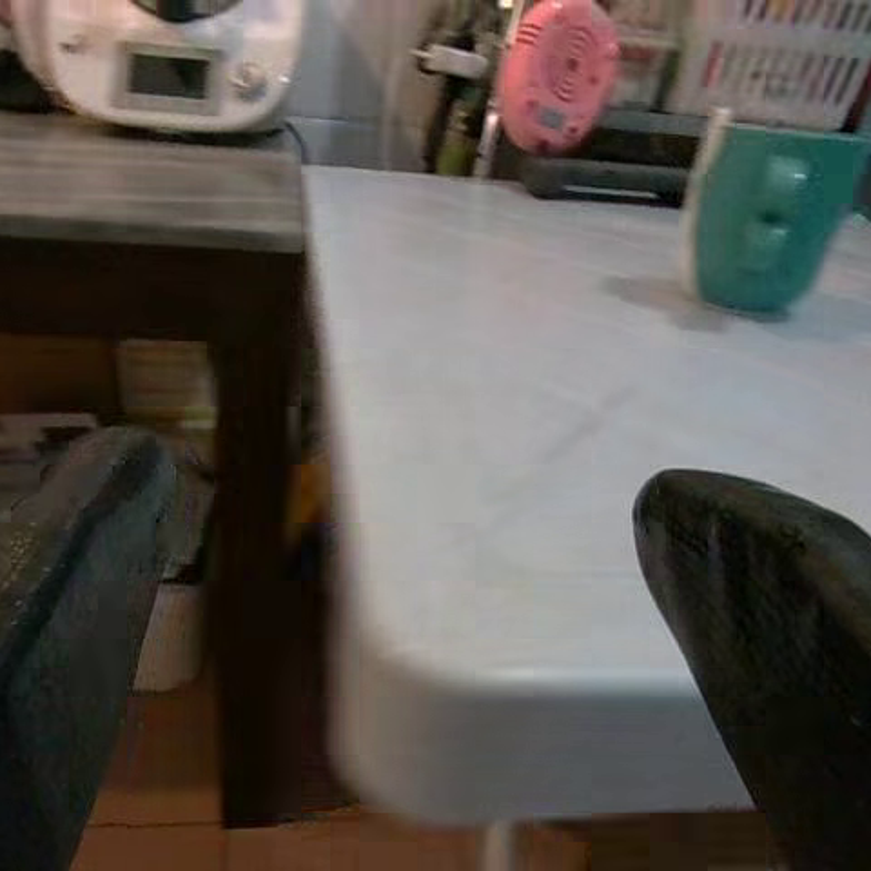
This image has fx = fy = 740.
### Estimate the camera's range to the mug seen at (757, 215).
The z-distance from the camera to the mug seen at (757, 215) is 14 inches.

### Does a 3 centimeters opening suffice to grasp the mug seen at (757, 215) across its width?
No.

